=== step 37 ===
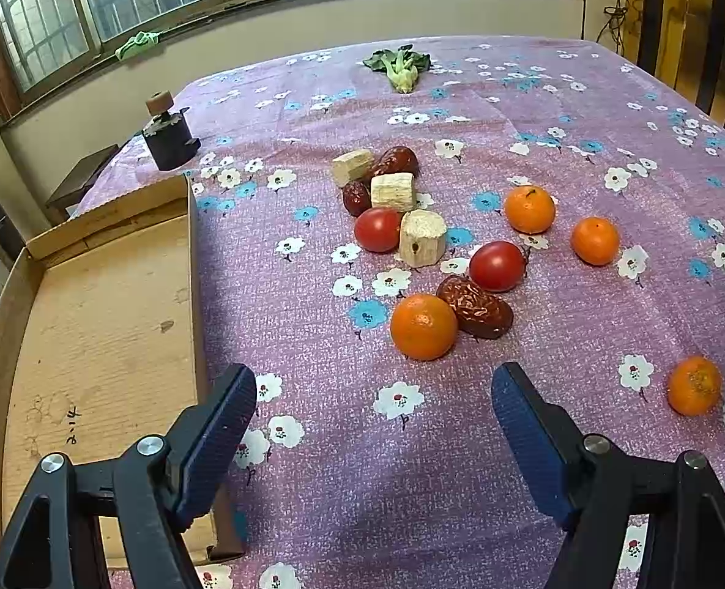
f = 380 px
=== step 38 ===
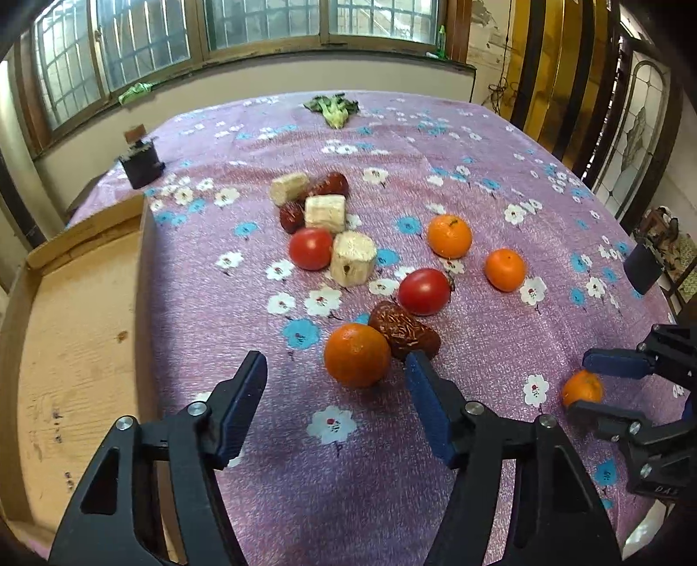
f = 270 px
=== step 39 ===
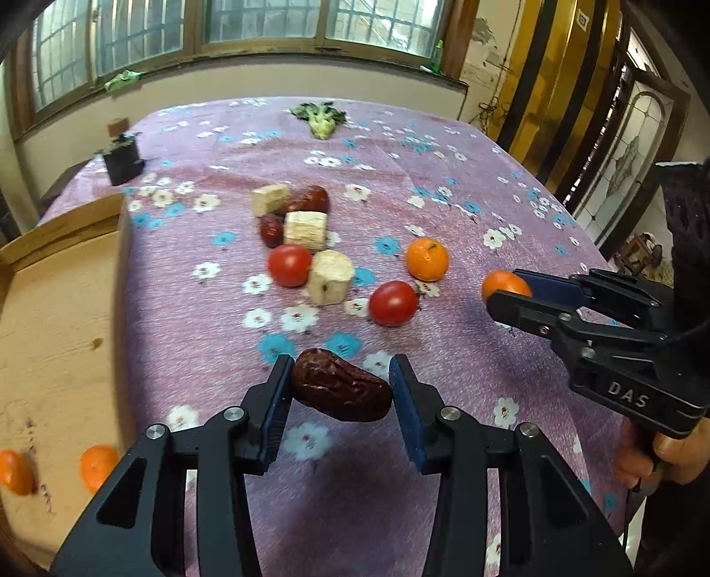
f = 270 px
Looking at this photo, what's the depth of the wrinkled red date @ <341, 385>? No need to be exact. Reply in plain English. The depth at the wrinkled red date @ <341, 385> is 4 inches.
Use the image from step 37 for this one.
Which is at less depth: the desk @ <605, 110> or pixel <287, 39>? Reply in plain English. Of the desk @ <605, 110> and pixel <287, 39>, the lower depth value goes to the desk @ <605, 110>.
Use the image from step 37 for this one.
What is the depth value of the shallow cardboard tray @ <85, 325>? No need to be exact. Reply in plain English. From the lens, the shallow cardboard tray @ <85, 325> is about 9 inches away.
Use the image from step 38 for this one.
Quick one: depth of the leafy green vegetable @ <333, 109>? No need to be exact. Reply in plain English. From where the picture was taken, the leafy green vegetable @ <333, 109> is about 15 inches away.
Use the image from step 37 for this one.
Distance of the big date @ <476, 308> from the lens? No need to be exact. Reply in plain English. The big date @ <476, 308> is at a depth of 8 inches.
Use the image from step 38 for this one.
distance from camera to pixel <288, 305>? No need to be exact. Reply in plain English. Pixel <288, 305> is at a depth of 7 inches.
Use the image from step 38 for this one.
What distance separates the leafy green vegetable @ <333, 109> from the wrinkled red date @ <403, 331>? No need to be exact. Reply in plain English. Measured in 3D, the distance from the leafy green vegetable @ <333, 109> to the wrinkled red date @ <403, 331> is 16 inches.
